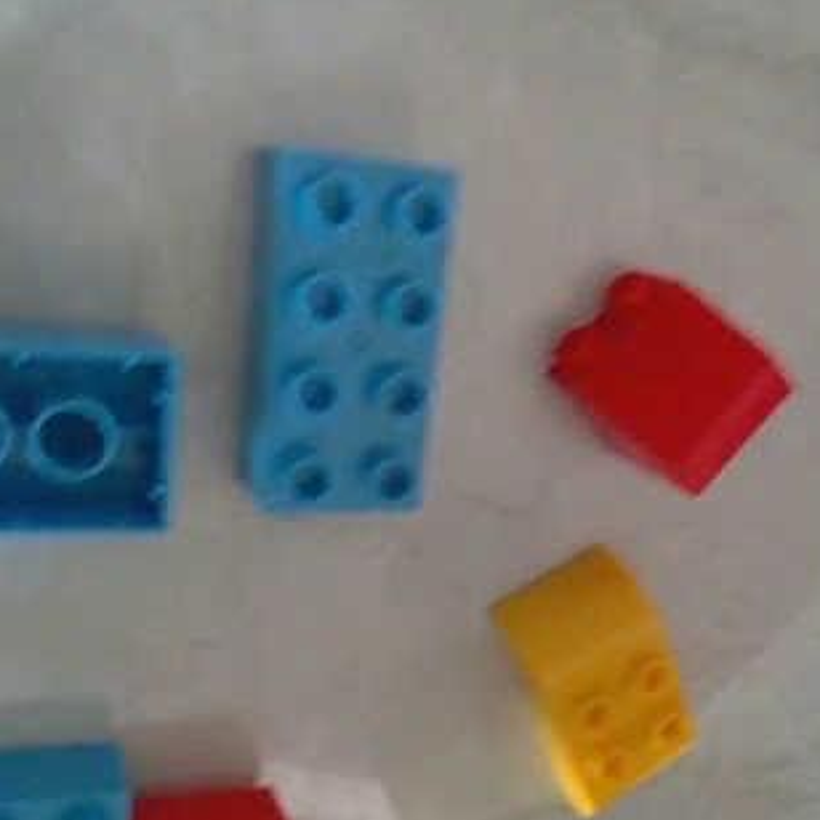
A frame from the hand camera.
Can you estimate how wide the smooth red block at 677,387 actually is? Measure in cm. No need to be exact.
4 cm
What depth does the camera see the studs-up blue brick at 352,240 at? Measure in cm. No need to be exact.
18 cm
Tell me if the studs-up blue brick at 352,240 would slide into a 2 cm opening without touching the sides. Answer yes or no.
no
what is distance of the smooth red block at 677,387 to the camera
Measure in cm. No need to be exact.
21 cm
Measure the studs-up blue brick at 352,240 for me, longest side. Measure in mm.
63 mm
